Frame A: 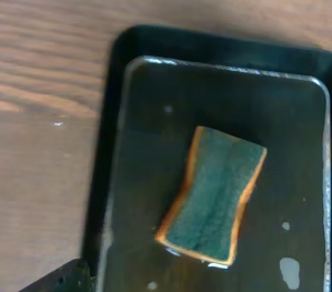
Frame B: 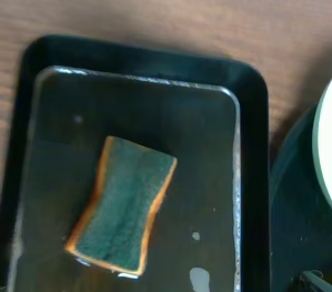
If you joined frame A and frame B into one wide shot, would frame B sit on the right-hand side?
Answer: Yes
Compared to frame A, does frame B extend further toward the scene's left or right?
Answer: Right
